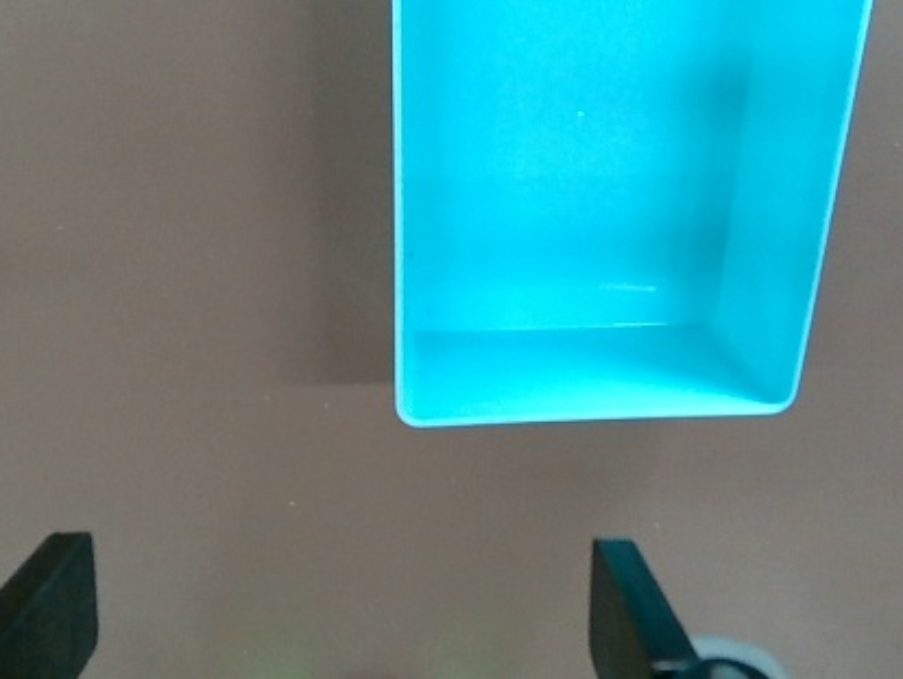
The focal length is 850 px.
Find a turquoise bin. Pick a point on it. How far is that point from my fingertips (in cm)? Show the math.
Where the fingertips would meet: pixel (350, 558), depth ≈ 16.4 cm
Turquoise bin: pixel (631, 5), depth ≈ 51.5 cm
Forward = object depth - fingertip depth = 51.5 - 16.4 = 35.1 cm
Right of the fingertips ≈ 14.8 cm
Down from the fingertips ≈ -20.9 cm
Distance = √(forward² + right² + down²) = √(35.1² + 14.8² + (-20.9)²) = 43.4 cm
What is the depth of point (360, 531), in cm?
64.5
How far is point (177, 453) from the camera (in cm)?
61.1
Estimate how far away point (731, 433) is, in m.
0.631
